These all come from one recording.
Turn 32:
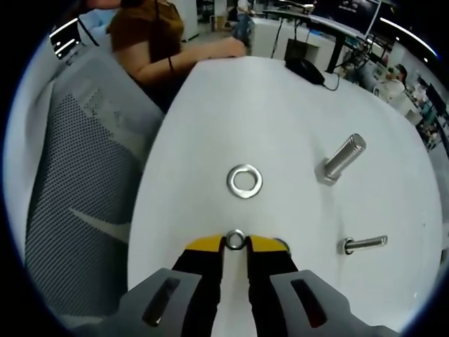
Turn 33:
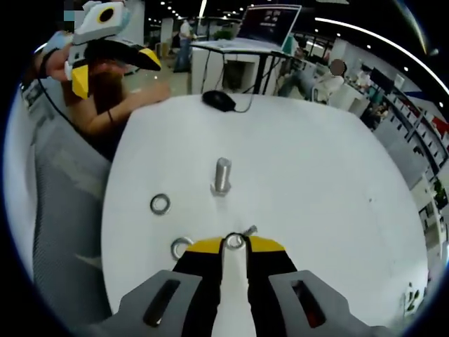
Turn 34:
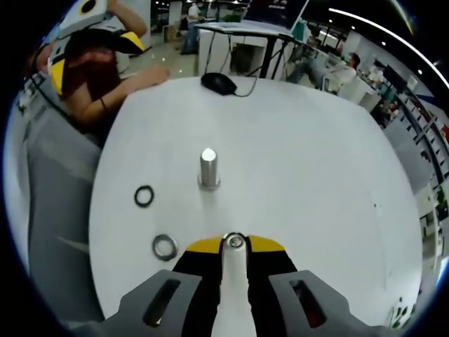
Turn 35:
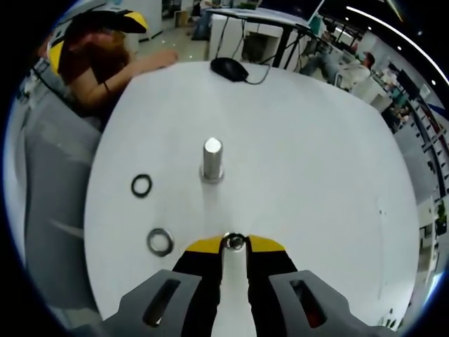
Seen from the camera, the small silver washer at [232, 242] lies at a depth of 120 millimetres.
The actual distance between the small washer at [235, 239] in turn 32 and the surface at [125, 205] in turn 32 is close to 154 millimetres.
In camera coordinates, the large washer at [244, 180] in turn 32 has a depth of 151 millimetres.
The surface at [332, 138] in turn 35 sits 270 millimetres from the camera.
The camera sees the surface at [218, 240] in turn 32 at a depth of 96 millimetres.
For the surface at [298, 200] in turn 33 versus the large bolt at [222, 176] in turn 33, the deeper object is the surface at [298, 200] in turn 33.
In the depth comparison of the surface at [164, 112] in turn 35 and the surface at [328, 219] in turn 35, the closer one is the surface at [328, 219] in turn 35.
